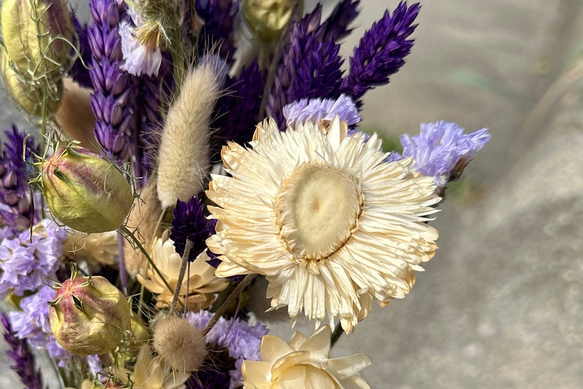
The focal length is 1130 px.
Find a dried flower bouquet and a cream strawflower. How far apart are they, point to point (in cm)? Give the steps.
Dried flower bouquet: at (194, 191), depth ≈ 36.5 cm
Cream strawflower: at (322, 219), depth ≈ 33.4 cm
Difference across the image ≈ 3.9 cm
Depth difference = 36.5 - 33.4 = 3.1 cm
Total distance = √(difference across the image² + depth difference²) = √(3.9² + 3.1²) = 5.0 cm
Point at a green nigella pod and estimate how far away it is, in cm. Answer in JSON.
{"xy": [35, 27], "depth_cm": 35.7}
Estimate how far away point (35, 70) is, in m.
0.360
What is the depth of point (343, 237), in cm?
33.6
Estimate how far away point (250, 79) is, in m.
0.396
